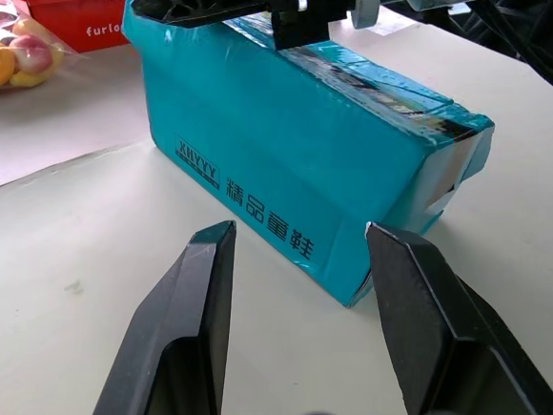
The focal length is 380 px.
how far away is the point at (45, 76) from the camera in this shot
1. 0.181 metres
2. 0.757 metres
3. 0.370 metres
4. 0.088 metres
3
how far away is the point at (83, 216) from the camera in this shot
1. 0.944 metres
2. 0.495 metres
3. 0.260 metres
3
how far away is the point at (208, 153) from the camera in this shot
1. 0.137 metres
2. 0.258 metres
2
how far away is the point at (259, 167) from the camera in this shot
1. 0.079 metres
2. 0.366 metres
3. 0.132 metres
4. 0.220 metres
4
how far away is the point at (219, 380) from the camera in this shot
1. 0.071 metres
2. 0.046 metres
1
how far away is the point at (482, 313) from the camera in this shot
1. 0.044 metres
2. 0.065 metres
2
